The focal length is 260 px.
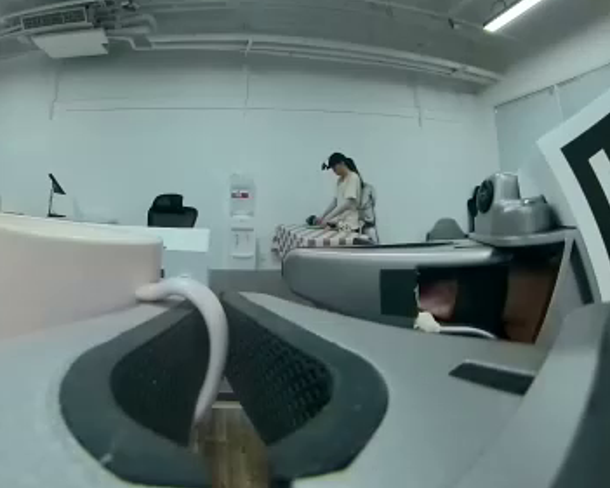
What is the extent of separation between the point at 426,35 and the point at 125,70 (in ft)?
13.72

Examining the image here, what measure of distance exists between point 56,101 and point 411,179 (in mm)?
4868

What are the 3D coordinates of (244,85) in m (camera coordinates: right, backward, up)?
(-0.640, -2.699, 1.875)

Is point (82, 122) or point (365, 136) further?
point (365, 136)

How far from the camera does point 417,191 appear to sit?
3.70 metres

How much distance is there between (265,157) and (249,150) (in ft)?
0.67

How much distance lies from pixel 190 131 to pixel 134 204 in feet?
3.61

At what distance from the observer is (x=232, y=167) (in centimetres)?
283.6

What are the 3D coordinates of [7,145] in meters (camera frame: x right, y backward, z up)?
(-3.718, -1.767, 1.019)

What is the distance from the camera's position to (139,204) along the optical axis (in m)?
2.57

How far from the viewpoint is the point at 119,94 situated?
86.84 inches

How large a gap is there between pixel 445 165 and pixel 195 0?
4.02 metres

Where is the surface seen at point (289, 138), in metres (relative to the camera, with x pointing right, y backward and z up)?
(-0.141, -2.995, 1.247)

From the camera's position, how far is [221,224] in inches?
114.86

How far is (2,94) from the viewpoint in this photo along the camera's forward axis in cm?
154.8

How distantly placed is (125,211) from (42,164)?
4.331 feet

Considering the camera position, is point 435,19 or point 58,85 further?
point 435,19

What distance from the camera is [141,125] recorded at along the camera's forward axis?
7.841ft

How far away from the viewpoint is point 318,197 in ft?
10.62

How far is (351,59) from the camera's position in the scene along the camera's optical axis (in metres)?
2.74

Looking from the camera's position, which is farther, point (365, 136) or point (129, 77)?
point (365, 136)
